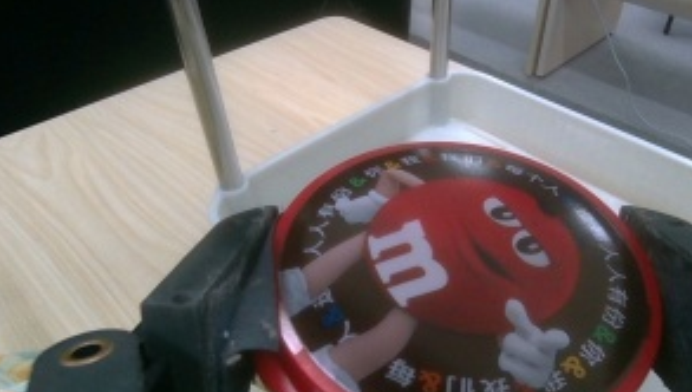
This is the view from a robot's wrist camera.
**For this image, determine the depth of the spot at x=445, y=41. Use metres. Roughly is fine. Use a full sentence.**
The spot at x=445, y=41 sits 0.33 metres from the camera.

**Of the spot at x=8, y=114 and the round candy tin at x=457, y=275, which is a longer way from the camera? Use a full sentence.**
Of the spot at x=8, y=114 and the round candy tin at x=457, y=275, the one with the larger depth is the spot at x=8, y=114.

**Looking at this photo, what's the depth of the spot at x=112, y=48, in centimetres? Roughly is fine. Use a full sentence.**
From the viewpoint of this photo, the spot at x=112, y=48 is 89 centimetres away.

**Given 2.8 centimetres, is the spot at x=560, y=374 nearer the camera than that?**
No

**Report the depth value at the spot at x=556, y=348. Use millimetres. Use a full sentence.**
In camera coordinates, the spot at x=556, y=348 has a depth of 69 millimetres.

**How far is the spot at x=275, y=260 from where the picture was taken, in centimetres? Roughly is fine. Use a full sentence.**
The distance between the lens and the spot at x=275, y=260 is 8 centimetres.

